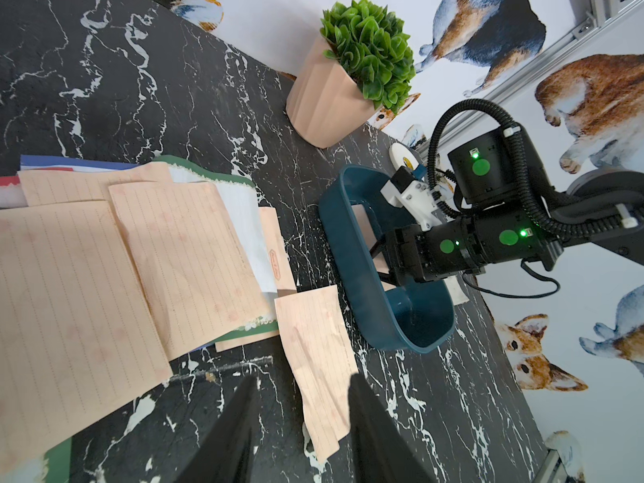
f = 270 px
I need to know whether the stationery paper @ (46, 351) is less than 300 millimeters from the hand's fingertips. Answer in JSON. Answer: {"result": true}
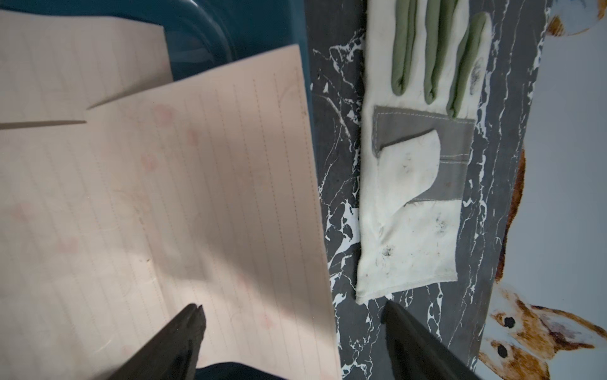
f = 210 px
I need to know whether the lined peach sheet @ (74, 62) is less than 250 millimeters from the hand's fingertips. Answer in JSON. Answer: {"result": true}
